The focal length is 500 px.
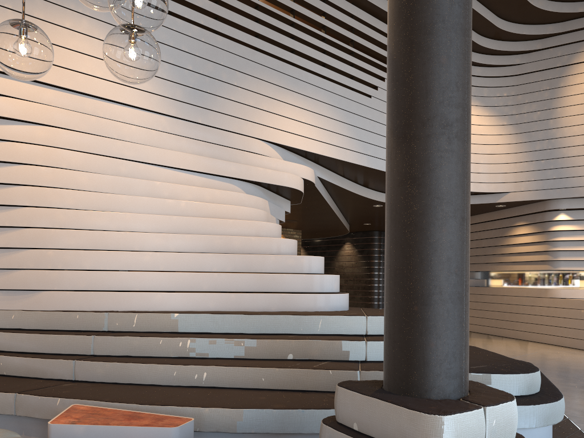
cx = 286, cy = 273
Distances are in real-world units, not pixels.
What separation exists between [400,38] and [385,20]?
6343 mm

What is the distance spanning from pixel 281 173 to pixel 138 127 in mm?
1831

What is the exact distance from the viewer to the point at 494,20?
854 cm

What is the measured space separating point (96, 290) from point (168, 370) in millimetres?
1141

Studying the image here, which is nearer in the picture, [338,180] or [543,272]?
[338,180]

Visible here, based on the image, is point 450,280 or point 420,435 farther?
point 450,280

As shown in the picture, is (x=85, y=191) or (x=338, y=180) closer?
(x=85, y=191)

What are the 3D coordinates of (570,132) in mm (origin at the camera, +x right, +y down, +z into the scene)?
(4985, -2473, 8831)

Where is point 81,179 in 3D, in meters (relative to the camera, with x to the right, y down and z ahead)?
(-1.85, -0.85, 4.55)

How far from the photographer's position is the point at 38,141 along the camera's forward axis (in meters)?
4.36

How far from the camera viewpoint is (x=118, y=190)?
4749mm

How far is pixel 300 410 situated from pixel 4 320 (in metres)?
2.79

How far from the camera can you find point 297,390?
12.3 ft

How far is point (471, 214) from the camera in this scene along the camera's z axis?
37.0 ft

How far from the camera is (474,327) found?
11918 mm

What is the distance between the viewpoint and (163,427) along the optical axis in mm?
2814

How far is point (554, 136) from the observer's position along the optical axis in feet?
29.4

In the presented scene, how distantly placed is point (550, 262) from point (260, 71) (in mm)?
6857

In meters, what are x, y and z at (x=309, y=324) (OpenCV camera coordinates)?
(0.20, 0.43, 4.23)

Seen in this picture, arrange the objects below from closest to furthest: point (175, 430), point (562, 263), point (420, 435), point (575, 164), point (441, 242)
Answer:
point (420, 435), point (441, 242), point (175, 430), point (575, 164), point (562, 263)

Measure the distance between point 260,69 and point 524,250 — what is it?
22.5 ft

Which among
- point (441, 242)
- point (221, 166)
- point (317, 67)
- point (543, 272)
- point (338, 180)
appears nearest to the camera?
point (441, 242)

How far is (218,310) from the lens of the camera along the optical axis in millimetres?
4464
